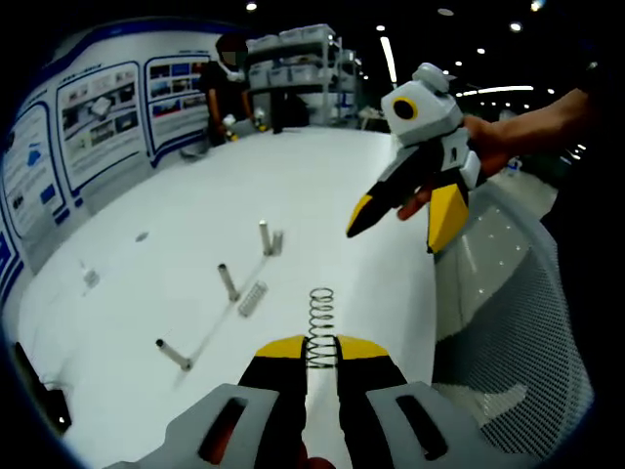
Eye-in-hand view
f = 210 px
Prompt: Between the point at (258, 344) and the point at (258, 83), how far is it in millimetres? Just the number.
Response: 2957

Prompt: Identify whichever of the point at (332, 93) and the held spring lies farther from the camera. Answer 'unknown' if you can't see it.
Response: point at (332, 93)

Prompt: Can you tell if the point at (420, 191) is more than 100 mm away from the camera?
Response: Yes.

